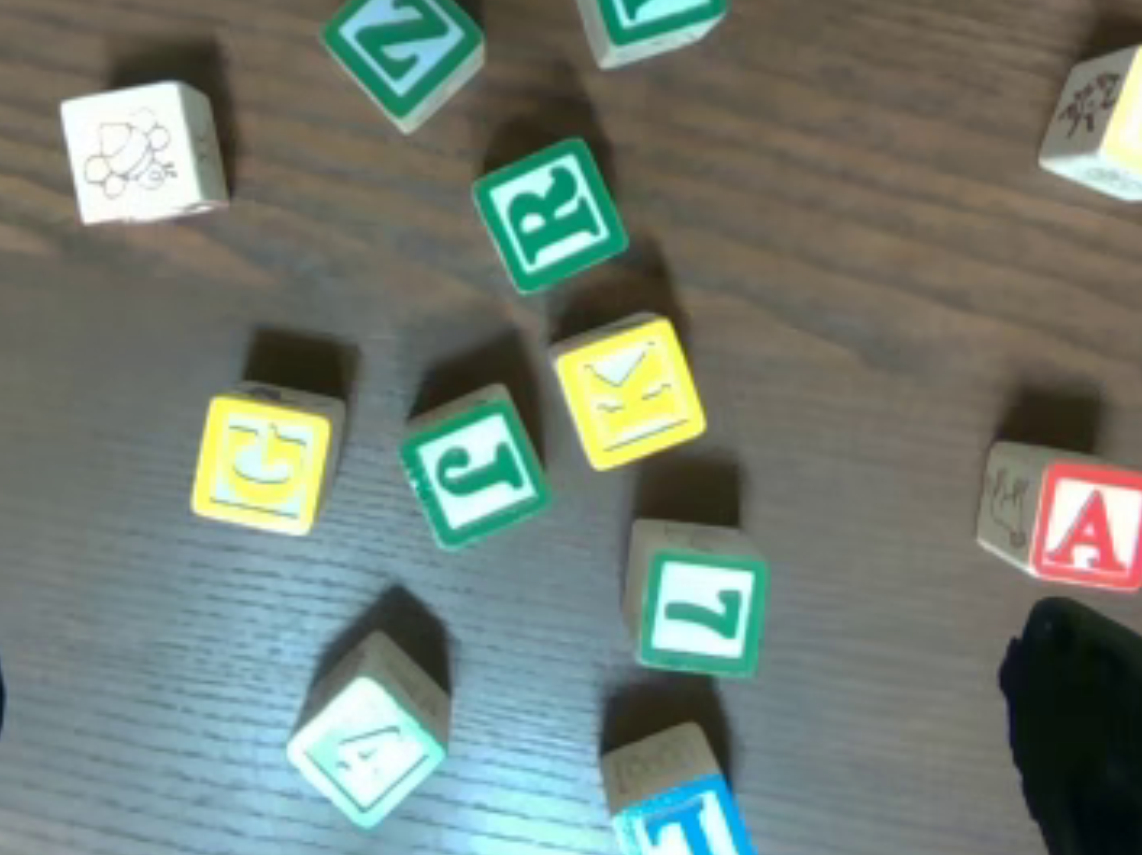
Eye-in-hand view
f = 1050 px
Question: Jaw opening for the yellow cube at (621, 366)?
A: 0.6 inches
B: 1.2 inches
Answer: B: 1.2 inches

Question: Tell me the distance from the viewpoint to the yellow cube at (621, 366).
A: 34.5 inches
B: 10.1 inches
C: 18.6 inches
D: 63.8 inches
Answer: B: 10.1 inches

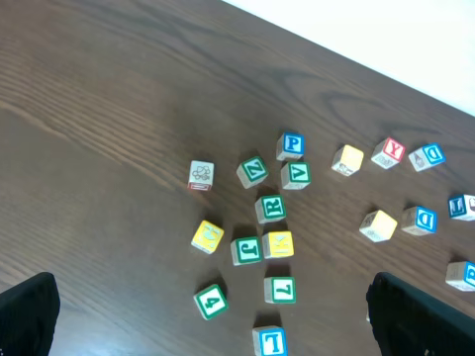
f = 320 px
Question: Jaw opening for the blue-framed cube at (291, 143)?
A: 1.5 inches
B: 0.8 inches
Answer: A: 1.5 inches

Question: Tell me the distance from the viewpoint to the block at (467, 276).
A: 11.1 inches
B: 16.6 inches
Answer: B: 16.6 inches

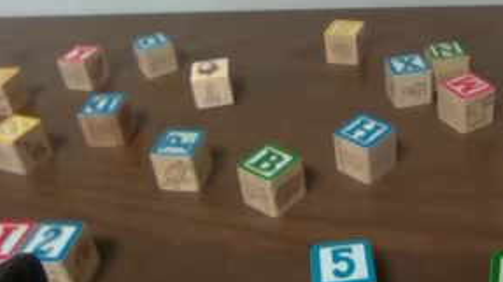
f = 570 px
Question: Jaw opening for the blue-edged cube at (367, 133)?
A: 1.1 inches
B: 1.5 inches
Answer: B: 1.5 inches

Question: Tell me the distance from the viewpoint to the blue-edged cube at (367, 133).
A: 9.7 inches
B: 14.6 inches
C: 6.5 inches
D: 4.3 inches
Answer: B: 14.6 inches

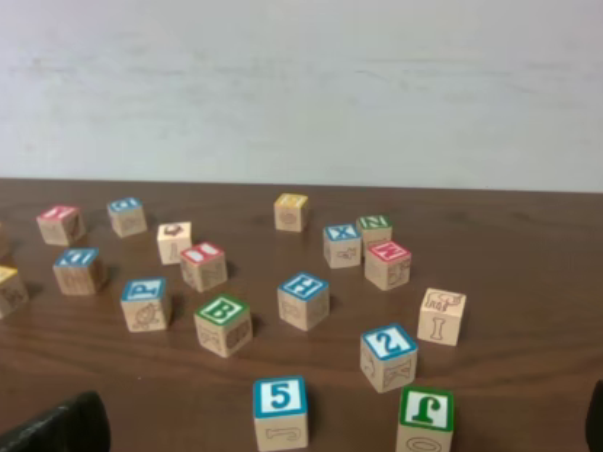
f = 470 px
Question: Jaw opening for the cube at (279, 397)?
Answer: 1.2 inches

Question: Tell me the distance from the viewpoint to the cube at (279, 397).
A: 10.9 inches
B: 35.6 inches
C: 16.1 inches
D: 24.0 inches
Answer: A: 10.9 inches

